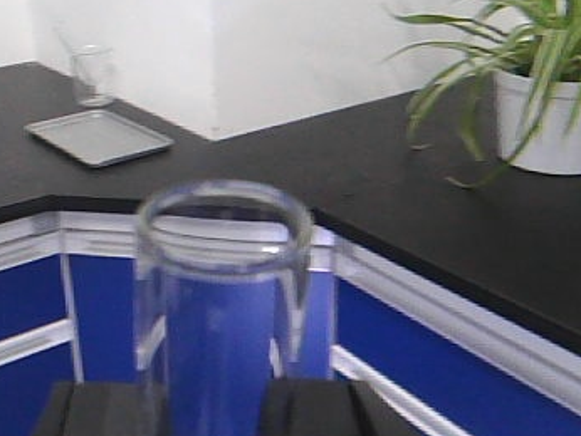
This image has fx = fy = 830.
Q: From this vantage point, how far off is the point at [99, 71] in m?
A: 1.44 m.
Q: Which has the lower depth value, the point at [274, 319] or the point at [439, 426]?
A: The point at [274, 319].
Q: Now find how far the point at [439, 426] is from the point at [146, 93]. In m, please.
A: 0.74 m.
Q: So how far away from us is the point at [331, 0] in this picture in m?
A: 1.32 m.
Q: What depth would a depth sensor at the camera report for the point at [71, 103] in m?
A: 1.46 m.
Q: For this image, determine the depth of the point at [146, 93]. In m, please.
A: 1.40 m.
